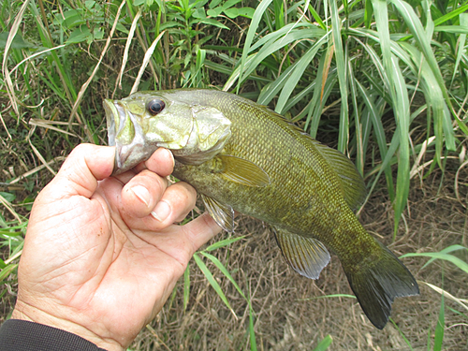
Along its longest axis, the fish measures 235 mm.
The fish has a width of 81 mm.
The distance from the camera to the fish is 249 mm.
